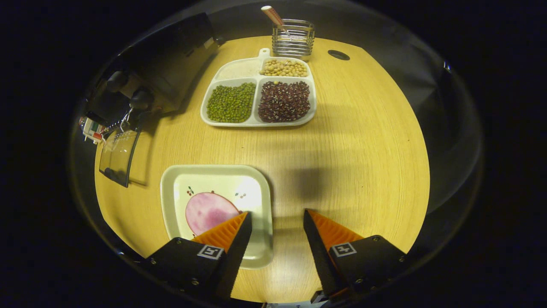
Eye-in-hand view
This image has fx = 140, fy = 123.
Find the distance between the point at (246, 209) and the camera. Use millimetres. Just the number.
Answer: 148
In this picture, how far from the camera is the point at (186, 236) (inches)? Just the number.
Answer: 5.5
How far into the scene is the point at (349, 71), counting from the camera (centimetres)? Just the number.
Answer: 19.1
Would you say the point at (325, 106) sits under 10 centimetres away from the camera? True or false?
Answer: False.
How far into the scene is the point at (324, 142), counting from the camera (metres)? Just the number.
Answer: 0.162
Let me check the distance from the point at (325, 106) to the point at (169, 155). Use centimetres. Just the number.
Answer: 25.2
